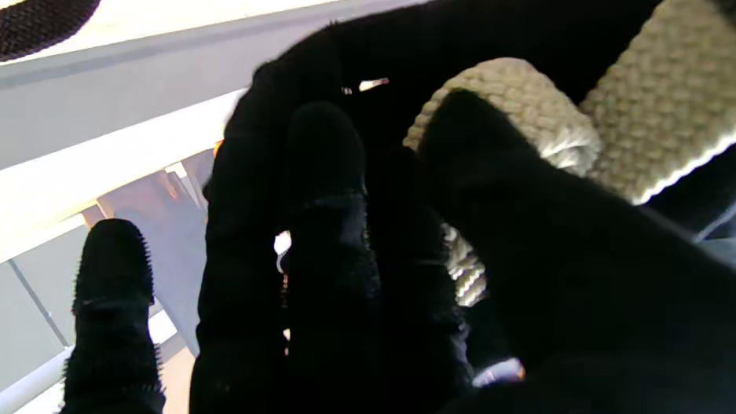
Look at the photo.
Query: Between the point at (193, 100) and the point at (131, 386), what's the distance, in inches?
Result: 17.0 inches
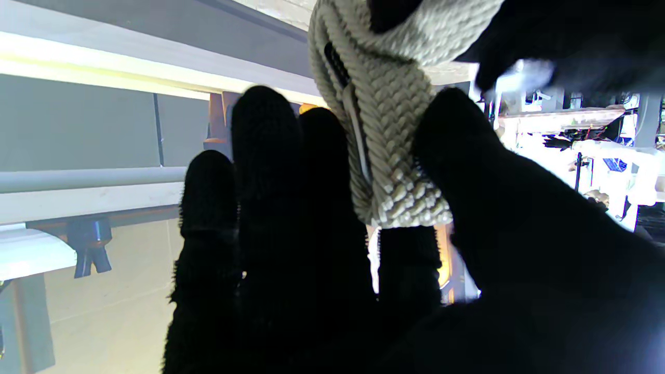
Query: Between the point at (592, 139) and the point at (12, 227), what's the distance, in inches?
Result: 131.5 inches
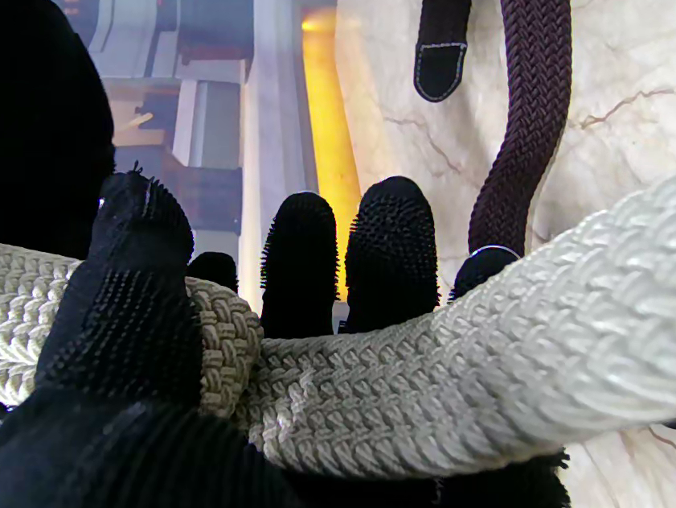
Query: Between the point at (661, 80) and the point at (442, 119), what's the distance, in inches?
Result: 7.7 inches
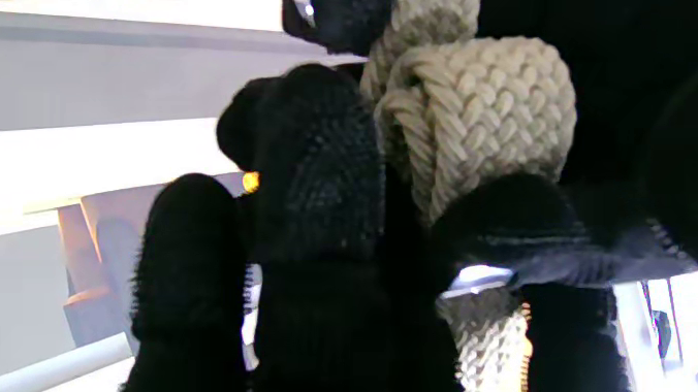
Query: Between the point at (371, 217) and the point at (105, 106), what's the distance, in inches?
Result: 17.1 inches
